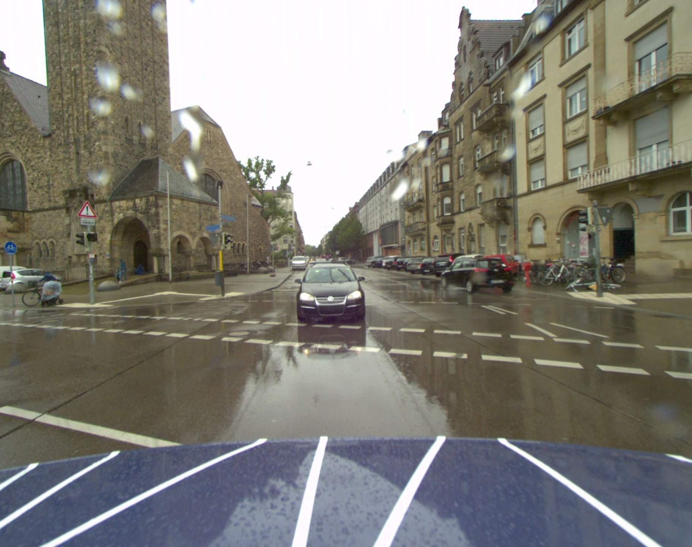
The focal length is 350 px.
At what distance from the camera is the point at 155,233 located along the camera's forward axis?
2511cm

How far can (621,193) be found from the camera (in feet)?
59.0

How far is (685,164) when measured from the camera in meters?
15.1

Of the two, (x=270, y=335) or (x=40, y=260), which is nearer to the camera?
(x=270, y=335)

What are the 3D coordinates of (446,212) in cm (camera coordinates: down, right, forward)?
(-671, 1078, 3860)

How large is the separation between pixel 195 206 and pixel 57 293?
15.0 metres

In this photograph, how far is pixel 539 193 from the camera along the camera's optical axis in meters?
24.1

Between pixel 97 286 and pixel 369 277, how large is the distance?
1986cm

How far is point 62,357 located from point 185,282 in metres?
19.8

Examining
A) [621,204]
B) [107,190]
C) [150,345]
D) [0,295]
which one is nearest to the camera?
[150,345]

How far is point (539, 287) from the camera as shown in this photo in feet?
53.8

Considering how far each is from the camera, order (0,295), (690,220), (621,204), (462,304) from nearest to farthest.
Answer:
(462,304) < (690,220) < (621,204) < (0,295)

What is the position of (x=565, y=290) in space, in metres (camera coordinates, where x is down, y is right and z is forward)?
(0.66, 8.83, 14.70)

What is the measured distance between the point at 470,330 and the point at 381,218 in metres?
69.6

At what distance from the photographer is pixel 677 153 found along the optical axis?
14.5 meters

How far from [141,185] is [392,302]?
2383 centimetres

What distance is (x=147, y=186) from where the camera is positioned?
2578cm

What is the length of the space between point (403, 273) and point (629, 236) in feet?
58.3

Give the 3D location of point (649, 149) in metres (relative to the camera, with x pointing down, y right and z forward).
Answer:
(-5.79, 14.01, 16.95)

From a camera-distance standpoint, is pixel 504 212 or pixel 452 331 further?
pixel 504 212

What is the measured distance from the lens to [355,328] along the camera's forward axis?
8603 millimetres

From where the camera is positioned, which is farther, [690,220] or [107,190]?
[107,190]

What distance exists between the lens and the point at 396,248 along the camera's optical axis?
210 feet
